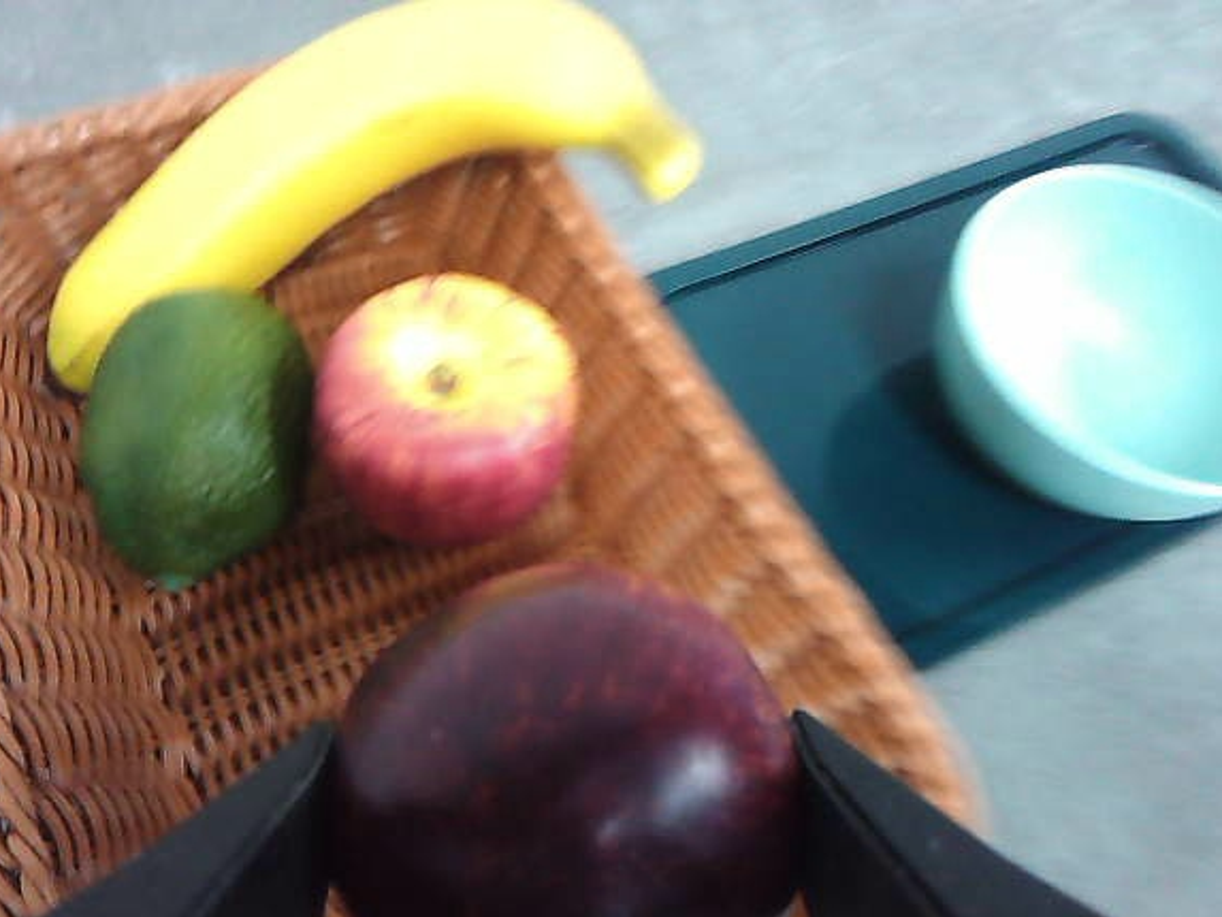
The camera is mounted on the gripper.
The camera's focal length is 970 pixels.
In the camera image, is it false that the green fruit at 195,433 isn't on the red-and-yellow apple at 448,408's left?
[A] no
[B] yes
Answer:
[B] yes
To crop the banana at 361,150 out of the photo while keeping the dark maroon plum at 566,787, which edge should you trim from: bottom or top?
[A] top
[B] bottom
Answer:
[A] top
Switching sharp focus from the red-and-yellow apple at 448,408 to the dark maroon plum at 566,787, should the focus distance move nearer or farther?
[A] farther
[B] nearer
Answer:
[B] nearer
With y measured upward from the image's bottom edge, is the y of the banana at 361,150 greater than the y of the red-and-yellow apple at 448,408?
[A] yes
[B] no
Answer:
[A] yes
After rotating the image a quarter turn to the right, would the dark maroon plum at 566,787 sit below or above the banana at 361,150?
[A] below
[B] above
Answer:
[A] below
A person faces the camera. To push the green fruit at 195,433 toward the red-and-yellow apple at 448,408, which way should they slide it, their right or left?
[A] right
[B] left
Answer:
[B] left
